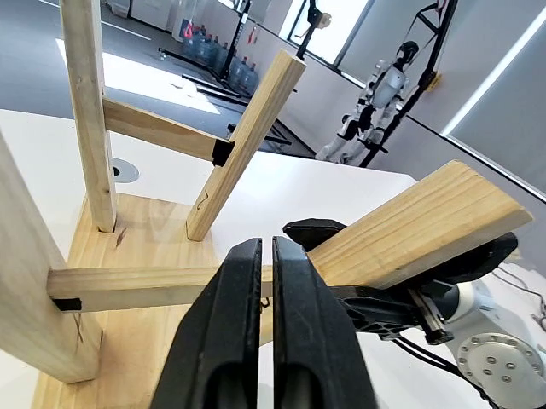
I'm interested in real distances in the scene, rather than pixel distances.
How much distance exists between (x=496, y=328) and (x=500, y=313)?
0.071ft

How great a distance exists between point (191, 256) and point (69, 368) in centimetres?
16.3

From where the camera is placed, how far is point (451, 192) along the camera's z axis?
0.144 metres

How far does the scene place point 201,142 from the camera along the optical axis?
0.246m

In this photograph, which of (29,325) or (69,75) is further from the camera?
(69,75)

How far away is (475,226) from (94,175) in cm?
27.9

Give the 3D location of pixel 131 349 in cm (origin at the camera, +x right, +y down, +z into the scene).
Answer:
(-11.0, 9.9, 20.4)

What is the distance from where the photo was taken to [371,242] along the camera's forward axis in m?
0.167

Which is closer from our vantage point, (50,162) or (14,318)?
(14,318)

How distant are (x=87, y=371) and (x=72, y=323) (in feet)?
0.180

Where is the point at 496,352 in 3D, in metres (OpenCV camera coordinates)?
(0.168, 0.097, 0.193)

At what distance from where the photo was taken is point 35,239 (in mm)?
102

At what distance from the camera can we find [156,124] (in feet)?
0.740

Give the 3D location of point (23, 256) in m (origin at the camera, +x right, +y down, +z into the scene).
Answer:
(-0.089, 0.012, 0.092)

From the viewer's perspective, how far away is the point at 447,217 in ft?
0.462

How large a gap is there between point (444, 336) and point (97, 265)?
11.03 inches

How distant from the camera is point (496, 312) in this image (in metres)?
0.208

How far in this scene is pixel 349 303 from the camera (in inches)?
6.17

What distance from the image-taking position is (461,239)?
13.4 centimetres

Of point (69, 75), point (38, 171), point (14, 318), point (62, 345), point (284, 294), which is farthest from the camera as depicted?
point (38, 171)

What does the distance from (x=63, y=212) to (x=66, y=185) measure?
4.8 centimetres

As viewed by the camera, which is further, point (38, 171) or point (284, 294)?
point (38, 171)

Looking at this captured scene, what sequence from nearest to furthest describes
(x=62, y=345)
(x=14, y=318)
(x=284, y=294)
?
(x=284, y=294) < (x=14, y=318) < (x=62, y=345)
